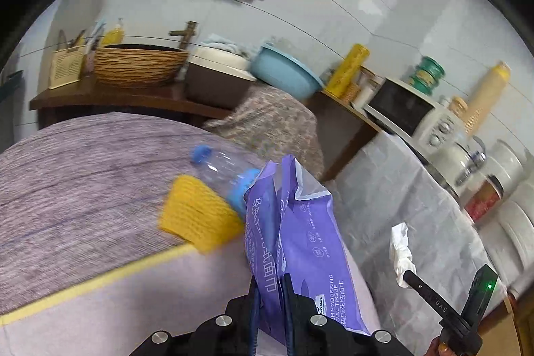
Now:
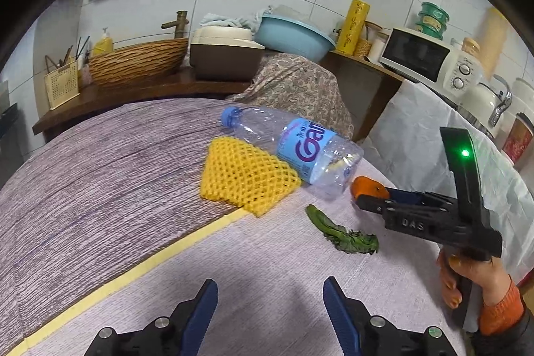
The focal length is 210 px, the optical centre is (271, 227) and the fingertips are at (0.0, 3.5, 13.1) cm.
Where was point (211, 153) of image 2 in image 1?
[174, 190]
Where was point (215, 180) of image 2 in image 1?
[173, 214]
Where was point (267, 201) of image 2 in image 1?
[213, 243]
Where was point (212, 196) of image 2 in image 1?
[169, 229]
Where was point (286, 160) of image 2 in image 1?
[235, 208]
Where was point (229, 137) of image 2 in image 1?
[190, 178]
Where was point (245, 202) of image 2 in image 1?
[194, 239]
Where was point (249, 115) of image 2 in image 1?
[214, 159]
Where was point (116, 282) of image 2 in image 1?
[85, 286]
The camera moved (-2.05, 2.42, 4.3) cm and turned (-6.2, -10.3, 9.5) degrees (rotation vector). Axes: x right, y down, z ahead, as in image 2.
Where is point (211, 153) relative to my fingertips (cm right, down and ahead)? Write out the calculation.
Same point in image 1: (174, 190)
Lens distortion: too large to triangulate
Estimated depth ~ 21.1 cm
Right of the camera ~ -6.5 cm
Down from the camera ~ -8.1 cm
Offset = (right, down, depth) - fingertips = (-6.5, -8.1, 21.1) - (0.0, 3.5, 13.1) = (-6.5, -11.6, 8.0) cm
Would the fingertips close on that exact spot? no
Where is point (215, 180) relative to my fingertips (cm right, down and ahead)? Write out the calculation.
Same point in image 1: (173, 214)
Lens distortion: too large to triangulate
Estimated depth ~ 19.4 cm
Right of the camera ~ -5.5 cm
Down from the camera ~ -4.6 cm
Offset = (right, down, depth) - fingertips = (-5.5, -4.6, 19.4) - (0.0, 3.5, 13.1) = (-5.5, -8.1, 6.3) cm
Would the fingertips close on that exact spot? no
